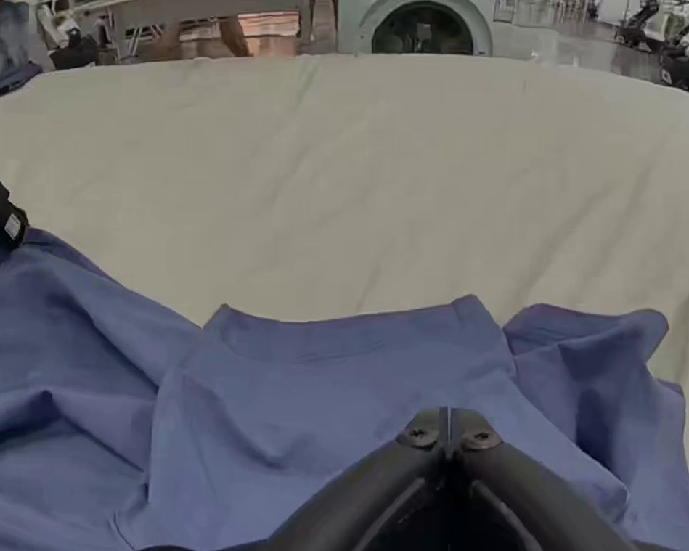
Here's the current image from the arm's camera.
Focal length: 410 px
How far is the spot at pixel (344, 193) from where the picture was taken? Around 356 mm.
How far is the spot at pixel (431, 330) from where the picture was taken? Around 233 mm.
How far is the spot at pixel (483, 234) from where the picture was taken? Around 302 mm.
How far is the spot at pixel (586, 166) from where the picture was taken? Around 374 mm.
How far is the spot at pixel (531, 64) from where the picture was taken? Around 717 mm.
